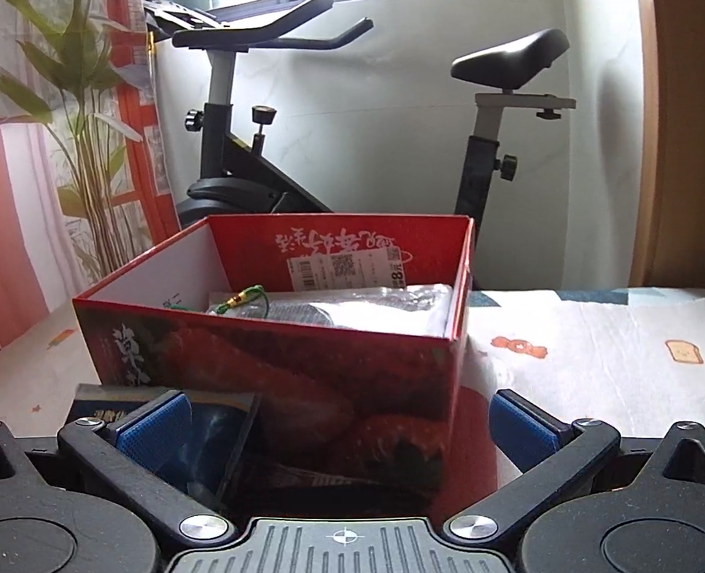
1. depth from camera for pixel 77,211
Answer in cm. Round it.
About 66 cm from the camera.
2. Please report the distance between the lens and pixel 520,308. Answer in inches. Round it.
Its depth is about 20 in.
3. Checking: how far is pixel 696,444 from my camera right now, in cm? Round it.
It's about 7 cm away.
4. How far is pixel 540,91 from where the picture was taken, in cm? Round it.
Around 101 cm.
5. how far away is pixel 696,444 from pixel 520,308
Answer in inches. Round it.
Roughly 18 in in a straight line.
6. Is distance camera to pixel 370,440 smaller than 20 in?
Yes.
